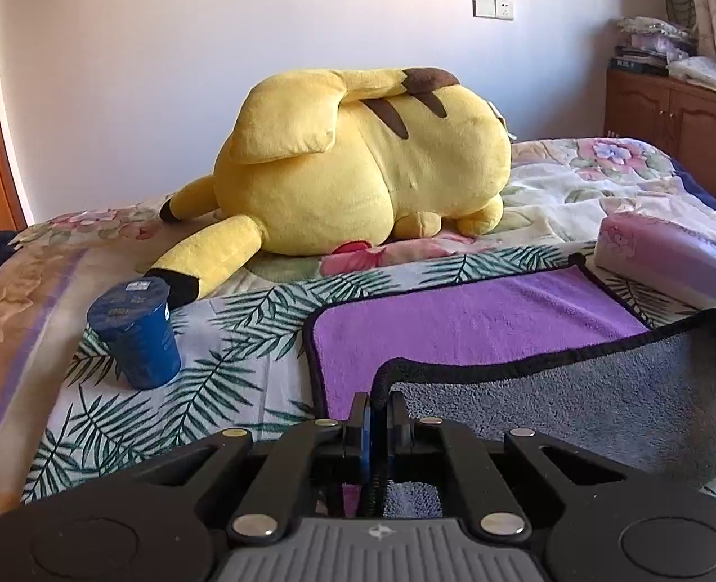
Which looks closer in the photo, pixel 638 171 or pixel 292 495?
pixel 292 495

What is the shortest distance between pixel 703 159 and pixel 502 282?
1334 millimetres

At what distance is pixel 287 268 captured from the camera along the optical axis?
0.455 m

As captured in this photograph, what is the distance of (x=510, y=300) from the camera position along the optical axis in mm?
344

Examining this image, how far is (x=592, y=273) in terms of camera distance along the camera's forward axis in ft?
1.209

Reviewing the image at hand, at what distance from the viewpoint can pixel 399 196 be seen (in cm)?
48.3

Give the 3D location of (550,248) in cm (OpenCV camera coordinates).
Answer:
(21.1, -4.8, 42.8)

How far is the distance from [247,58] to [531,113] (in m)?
1.094

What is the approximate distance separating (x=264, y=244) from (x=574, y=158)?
67.5 centimetres

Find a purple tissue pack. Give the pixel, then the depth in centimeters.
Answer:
(665, 258), 32.7 centimeters

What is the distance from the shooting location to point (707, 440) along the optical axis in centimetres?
16.6

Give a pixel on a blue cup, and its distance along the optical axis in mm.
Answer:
(135, 331), 257 mm

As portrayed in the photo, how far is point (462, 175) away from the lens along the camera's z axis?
1.588 ft

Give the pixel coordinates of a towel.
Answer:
(462, 314)

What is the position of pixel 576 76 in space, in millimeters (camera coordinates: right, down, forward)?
(892, -906, 1405)

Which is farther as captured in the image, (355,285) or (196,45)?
(196,45)

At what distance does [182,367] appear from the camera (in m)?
0.303

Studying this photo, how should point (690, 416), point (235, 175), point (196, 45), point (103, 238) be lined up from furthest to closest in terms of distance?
point (196, 45)
point (103, 238)
point (235, 175)
point (690, 416)

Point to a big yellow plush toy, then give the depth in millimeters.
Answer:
(361,168), 457 millimeters

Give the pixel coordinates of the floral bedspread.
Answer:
[12, 337]

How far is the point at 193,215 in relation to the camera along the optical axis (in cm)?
58.1

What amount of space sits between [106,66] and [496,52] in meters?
1.412
